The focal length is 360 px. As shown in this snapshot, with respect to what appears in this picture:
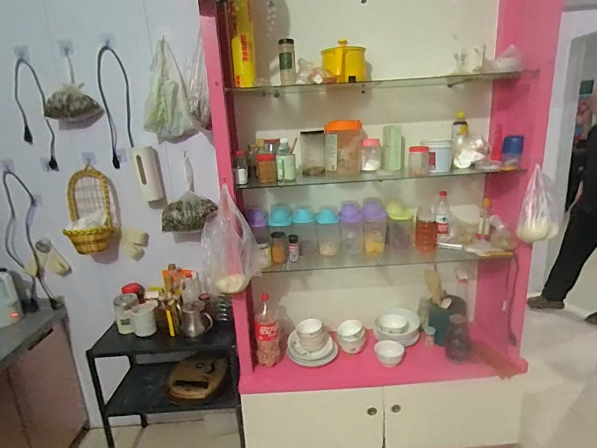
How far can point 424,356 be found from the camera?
1525mm

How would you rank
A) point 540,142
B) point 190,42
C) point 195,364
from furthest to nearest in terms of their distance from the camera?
point 195,364
point 190,42
point 540,142

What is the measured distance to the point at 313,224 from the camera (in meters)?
1.483

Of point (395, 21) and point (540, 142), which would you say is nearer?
point (540, 142)

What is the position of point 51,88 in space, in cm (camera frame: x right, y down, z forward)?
(-116.1, -63.5, 167.2)

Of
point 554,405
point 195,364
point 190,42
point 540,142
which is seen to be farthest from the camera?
point 554,405

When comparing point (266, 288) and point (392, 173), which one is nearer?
point (392, 173)

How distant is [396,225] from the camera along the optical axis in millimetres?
1485

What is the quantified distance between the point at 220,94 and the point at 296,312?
41.43 inches

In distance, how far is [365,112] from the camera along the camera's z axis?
152.0 centimetres

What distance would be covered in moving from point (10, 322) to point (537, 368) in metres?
2.746

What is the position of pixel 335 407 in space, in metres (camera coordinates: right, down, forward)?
(0.157, 0.783, 1.519)

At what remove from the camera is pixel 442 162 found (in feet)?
4.433

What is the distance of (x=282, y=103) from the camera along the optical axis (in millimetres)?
1468

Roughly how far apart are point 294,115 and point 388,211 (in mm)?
574

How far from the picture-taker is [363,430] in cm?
149.0

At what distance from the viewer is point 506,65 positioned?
4.308 feet

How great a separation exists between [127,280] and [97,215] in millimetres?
343

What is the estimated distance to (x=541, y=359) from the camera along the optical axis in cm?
221.7

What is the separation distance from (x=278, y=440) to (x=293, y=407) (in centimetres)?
15.6

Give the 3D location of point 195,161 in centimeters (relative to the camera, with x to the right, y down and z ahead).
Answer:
(-46.4, -28.1, 159.9)

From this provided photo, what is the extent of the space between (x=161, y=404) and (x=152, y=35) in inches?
60.08

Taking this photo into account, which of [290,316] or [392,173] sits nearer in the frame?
[392,173]
